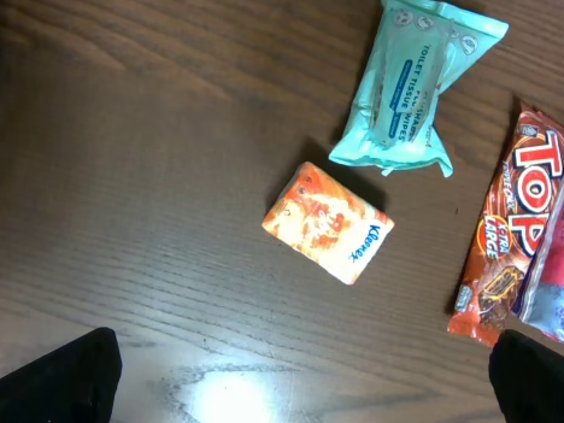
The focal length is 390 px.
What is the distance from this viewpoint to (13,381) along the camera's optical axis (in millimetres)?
71

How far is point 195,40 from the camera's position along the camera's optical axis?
0.885ft

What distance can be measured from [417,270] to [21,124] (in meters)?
0.296

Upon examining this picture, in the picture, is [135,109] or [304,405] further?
[304,405]

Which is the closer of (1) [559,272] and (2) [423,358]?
(1) [559,272]

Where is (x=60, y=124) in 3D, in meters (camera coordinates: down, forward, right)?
(-0.058, 0.269, -0.148)

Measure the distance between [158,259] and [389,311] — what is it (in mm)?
175

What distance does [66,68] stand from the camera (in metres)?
0.266

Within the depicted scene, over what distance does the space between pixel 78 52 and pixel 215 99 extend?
0.306 feet

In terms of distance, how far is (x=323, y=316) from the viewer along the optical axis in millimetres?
292

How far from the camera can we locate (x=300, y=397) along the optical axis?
297mm

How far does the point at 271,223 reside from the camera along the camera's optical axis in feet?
0.846

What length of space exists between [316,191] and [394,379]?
16.6 cm

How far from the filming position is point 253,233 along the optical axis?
0.931 feet

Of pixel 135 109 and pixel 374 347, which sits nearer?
pixel 135 109

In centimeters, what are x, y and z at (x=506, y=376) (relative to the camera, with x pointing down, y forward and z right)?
(3.8, 8.6, 5.1)

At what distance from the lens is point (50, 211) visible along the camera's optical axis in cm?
27.4

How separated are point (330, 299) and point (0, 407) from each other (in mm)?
243

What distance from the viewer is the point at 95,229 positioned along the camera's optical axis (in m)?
0.277

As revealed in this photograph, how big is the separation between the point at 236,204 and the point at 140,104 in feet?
0.308

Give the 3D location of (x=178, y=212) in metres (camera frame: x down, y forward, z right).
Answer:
(0.001, 0.279, -0.072)
